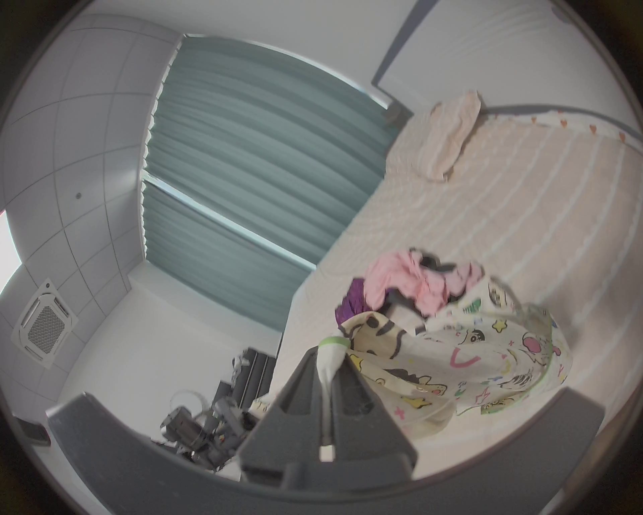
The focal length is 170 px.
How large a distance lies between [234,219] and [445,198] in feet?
6.138

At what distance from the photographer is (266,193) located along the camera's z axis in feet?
5.218

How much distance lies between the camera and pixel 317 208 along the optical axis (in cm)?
165.4

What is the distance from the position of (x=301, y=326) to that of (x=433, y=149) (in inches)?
48.87

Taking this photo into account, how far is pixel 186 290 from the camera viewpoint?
2414mm

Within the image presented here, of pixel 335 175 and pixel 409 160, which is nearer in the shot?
pixel 409 160

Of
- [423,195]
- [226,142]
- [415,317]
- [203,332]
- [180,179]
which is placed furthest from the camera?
[203,332]

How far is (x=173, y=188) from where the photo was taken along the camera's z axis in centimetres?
154.8

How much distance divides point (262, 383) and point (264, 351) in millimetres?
520

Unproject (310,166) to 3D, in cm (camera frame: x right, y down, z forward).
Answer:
(-9.3, -81.3, 143.9)

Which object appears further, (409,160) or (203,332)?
(203,332)

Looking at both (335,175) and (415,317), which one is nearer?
(415,317)

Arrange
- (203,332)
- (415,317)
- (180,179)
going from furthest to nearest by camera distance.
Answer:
(203,332) → (180,179) → (415,317)

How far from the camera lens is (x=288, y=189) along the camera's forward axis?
1.559m

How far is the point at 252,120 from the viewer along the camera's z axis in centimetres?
120.8

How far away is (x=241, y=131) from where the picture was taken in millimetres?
1262

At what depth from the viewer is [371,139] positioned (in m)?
1.281

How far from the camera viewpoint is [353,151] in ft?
4.423

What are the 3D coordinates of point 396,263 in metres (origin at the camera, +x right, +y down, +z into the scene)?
(0.211, 0.016, 0.461)

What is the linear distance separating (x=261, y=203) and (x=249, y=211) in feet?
0.541

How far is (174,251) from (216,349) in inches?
62.70

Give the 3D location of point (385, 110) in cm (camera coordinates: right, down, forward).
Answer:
(51.6, -118.2, 107.8)

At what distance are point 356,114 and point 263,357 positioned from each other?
10.643 ft
